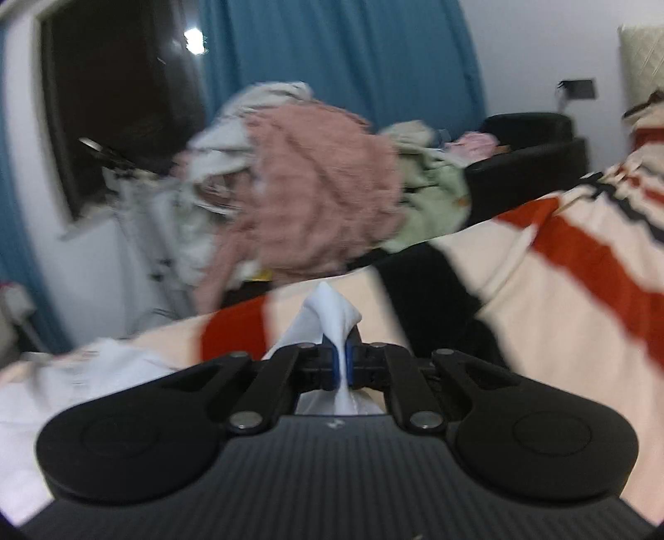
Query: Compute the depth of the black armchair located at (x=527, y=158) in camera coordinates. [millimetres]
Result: 794 mm.
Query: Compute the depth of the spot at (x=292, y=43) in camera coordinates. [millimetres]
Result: 1136 mm.
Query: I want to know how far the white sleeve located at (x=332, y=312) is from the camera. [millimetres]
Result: 129 mm.
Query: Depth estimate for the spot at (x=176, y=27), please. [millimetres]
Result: 1079 mm.
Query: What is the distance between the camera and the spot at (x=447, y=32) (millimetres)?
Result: 1254 mm.
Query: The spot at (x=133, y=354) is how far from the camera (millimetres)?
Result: 251 mm.
